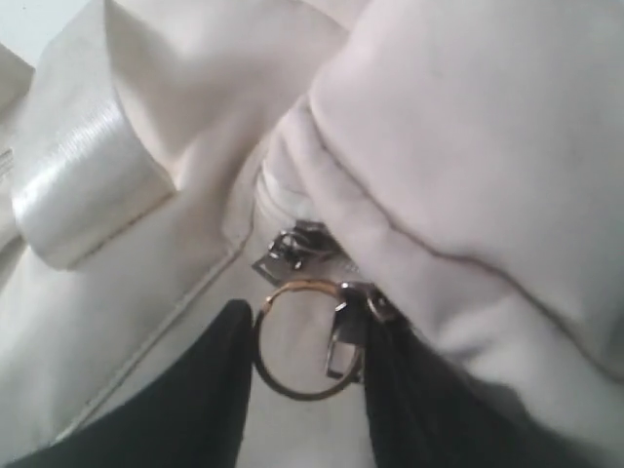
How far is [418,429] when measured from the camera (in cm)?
6.8

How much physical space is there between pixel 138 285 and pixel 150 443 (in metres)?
0.074

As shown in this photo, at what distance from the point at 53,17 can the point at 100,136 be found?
0.213 metres

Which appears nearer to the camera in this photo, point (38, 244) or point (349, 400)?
point (349, 400)

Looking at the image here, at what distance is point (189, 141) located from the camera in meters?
0.140

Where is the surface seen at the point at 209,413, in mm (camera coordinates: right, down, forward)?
(-15, 29, 70)

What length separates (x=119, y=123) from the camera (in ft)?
0.386

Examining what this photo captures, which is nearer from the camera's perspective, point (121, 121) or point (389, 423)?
point (389, 423)

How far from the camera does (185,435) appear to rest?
0.212 ft

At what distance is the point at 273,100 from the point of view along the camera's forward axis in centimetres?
14.1

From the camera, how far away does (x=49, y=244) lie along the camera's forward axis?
0.126 m

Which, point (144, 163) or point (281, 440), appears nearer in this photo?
point (281, 440)

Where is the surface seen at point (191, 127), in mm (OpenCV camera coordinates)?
(-35, -25, 141)

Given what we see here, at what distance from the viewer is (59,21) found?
27.9 centimetres

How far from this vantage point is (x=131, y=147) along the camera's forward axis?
118mm

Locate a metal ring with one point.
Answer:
(297, 284)

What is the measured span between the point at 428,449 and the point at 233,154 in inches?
3.79

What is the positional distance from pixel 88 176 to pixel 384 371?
0.087 m
